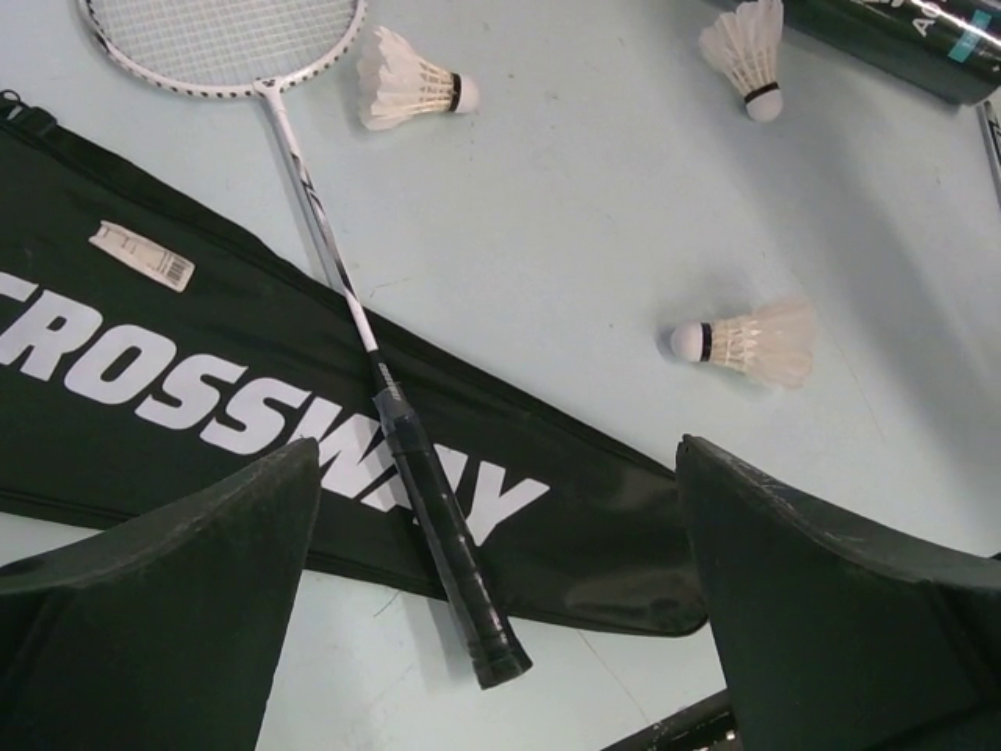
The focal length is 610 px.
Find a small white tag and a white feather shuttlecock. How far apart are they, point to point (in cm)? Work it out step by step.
Small white tag: at (150, 258), depth ≈ 37.5 cm
White feather shuttlecock: at (404, 86), depth ≈ 41.0 cm
Difference across the image ≈ 19.5 cm
Depth difference = 41.0 - 37.5 = 3.5 cm
Straight-line distance = √(difference across the image² + depth difference²) = √(19.5² + 3.5²) = 19.8 cm
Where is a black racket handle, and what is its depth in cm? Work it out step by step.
Pixel: (498, 656)
Edges: (379, 394), (508, 679)
Size in the image = √((508 - 379)² + (679 - 394)²) = 313 px
Physical size ≈ 17.2 cm
Distance = focal length × physical size / size in the image = 610 × 17.2 / 313 = 33.5 cm
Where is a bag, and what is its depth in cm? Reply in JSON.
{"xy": [168, 352], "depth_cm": 36.9}
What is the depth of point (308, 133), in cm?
43.3
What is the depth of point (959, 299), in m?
0.472
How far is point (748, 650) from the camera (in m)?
0.107
